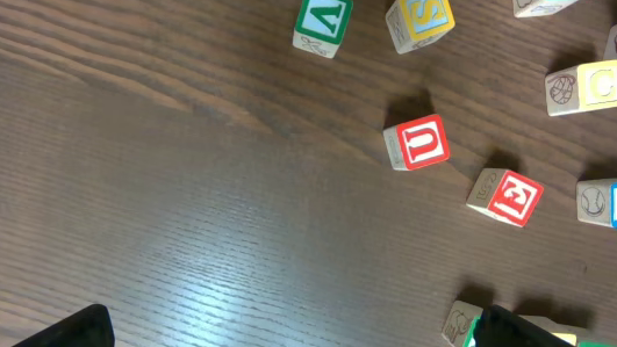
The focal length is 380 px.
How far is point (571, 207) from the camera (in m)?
0.279
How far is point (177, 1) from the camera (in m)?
0.258
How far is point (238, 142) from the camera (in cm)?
26.7
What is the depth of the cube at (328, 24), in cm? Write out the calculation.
True span ≈ 3.1 cm
Edge pixels: (298, 14), (346, 30)
Apparent span = sqrt((346 - 298)^2 + (30 - 14)^2) = 51 px
Distance from the camera = focal length * true span / apparent span = 380 * 3.1 / 51 = 23.1 cm
